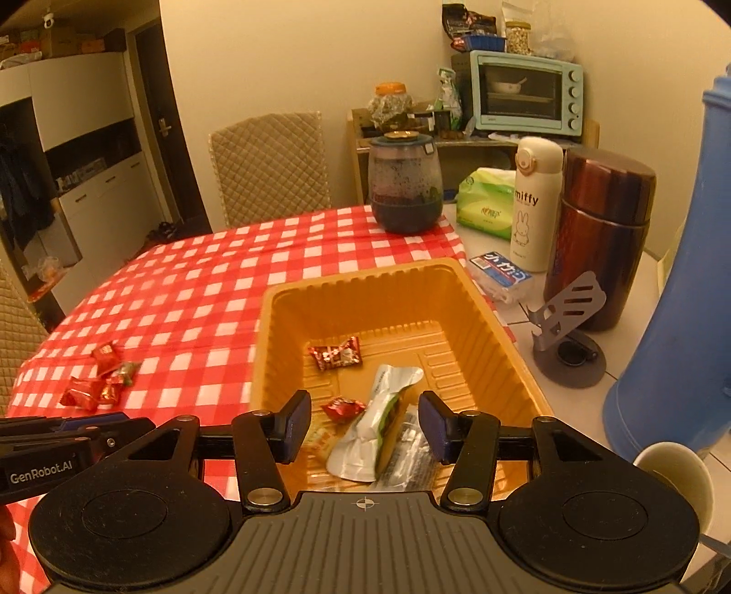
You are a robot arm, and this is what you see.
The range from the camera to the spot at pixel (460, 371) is 33 cm.
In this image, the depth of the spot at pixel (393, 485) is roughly 23 cm.
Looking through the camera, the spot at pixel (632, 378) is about 22 cm away.
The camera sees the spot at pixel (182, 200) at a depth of 292 cm.
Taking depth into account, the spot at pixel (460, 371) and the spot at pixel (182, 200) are 345 cm apart.
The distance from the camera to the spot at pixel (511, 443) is 8 cm.
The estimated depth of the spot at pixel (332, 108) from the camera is 120 cm.
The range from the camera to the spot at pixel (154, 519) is 4 cm.
